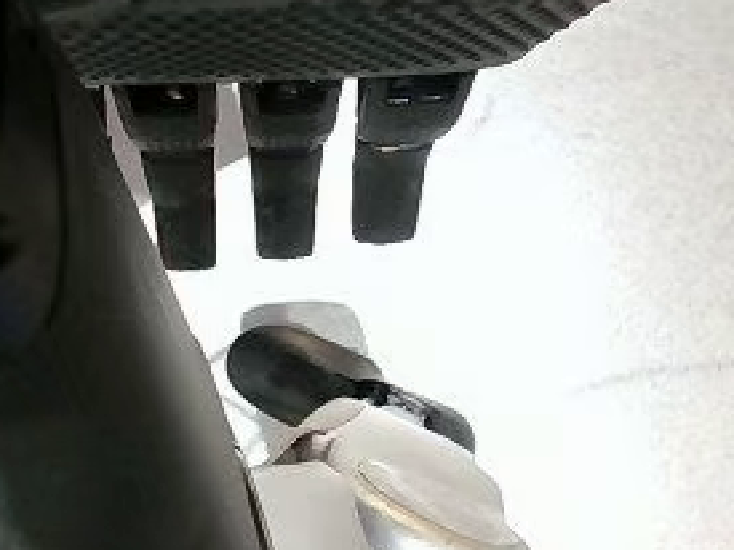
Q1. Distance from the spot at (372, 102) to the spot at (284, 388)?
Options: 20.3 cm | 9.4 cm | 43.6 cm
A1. 43.6 cm

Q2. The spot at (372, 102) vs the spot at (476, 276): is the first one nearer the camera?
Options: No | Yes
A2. Yes

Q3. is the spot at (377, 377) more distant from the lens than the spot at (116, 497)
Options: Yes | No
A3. Yes

